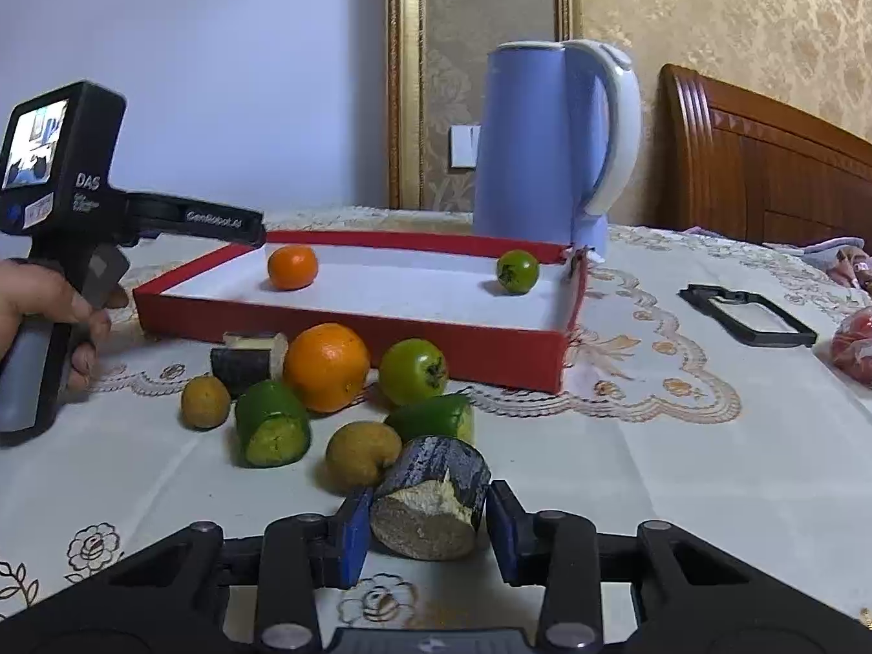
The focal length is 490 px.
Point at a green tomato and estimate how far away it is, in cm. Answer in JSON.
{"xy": [411, 375], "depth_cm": 22.9}
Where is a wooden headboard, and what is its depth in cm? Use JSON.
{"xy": [759, 170], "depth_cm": 91.3}
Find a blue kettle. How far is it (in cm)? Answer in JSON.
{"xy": [555, 159], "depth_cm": 41.4}
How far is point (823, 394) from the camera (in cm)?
24.8
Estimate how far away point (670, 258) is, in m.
0.517
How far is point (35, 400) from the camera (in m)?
0.201
